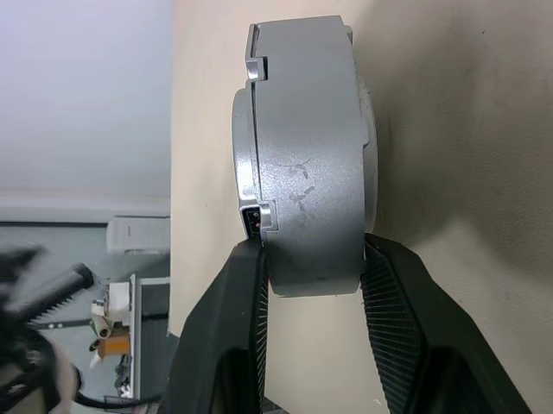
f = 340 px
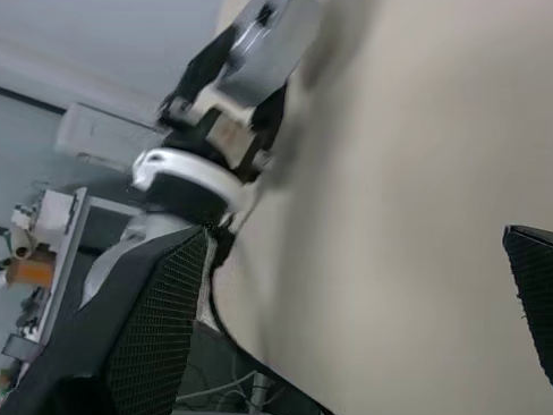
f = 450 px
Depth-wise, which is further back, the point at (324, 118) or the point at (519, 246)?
point at (324, 118)
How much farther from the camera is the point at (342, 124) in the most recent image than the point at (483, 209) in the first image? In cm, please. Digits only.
18.3
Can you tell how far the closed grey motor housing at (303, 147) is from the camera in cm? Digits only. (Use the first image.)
8.1
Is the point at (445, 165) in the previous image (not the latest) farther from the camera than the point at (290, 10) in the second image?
No
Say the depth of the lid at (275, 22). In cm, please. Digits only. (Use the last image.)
25.7
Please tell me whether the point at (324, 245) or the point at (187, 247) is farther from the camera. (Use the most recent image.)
point at (324, 245)
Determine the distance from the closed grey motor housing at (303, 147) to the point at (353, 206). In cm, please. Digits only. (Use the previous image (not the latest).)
1.8
